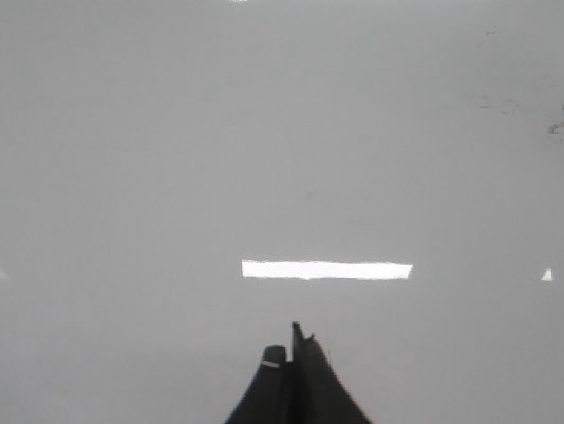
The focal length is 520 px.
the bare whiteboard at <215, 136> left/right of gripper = left
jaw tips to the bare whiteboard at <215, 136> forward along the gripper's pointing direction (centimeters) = 28
